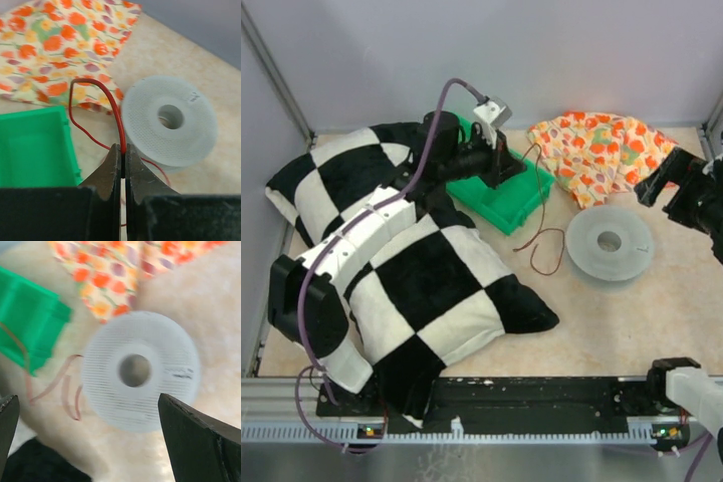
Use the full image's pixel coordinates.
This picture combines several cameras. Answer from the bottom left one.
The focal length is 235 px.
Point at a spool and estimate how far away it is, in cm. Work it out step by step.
Pixel: (102, 369)
Opposite edges: (93, 408), (186, 332)
Span in pixels = √((186 − 93)² + (408 − 332)²) = 120 px
Physical span ≈ 19.6 cm
Distance = focal length × physical span / span in pixels = 235 × 19.6 / 120 = 38.4 cm
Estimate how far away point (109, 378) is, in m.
0.40
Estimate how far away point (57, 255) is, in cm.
53.5
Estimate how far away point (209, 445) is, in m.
0.09
